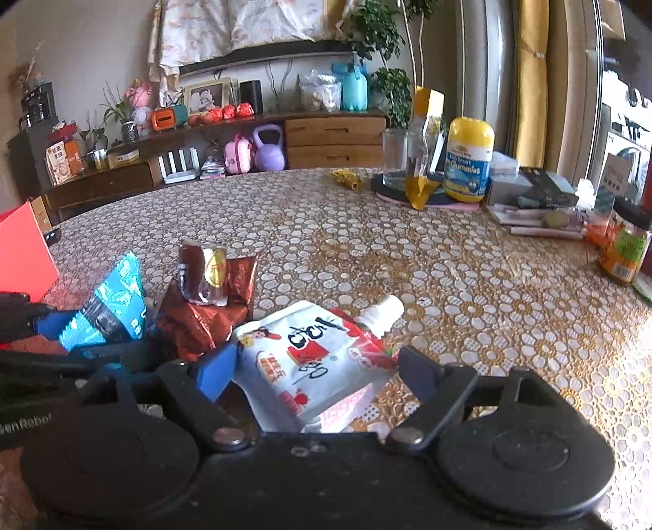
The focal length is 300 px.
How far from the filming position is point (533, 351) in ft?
0.552

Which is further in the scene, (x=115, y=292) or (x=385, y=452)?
(x=115, y=292)

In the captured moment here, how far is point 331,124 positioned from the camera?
1325 millimetres

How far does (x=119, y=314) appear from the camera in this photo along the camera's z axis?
0.449 feet

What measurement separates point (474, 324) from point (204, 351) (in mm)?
175

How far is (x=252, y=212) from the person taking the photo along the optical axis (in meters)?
0.365

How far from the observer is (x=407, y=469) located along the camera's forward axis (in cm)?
4.8

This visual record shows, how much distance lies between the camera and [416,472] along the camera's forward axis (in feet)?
0.155

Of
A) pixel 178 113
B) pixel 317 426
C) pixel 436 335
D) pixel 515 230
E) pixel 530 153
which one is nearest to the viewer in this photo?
pixel 317 426

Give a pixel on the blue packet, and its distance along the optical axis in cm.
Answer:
[110,310], 13.2 cm

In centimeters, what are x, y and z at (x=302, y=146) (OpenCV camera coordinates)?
(-9.1, -64.8, 140.0)

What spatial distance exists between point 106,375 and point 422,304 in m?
0.201

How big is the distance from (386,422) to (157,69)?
200.1 cm

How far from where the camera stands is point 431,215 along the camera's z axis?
0.335 meters

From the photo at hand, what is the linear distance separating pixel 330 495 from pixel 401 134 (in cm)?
39.1

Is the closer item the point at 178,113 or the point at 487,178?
the point at 487,178

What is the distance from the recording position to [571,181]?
0.992 metres

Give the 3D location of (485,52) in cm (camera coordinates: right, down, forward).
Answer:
(76.0, -104.2, 95.6)
